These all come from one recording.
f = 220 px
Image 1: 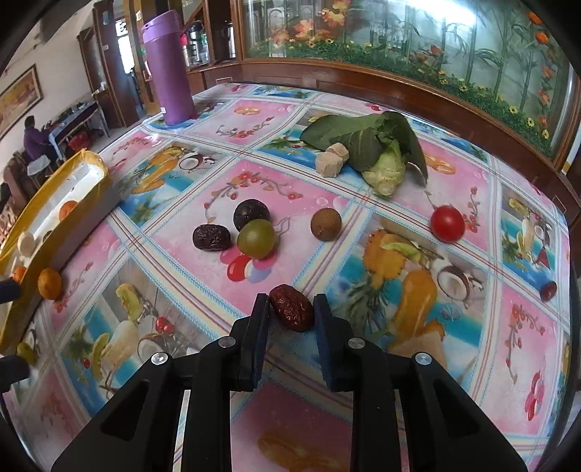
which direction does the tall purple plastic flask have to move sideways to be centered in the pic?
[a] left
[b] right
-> [b] right
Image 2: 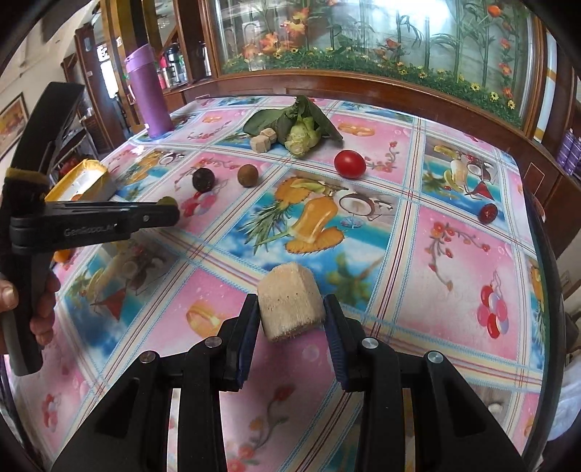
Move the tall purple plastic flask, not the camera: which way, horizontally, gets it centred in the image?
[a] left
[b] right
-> [b] right
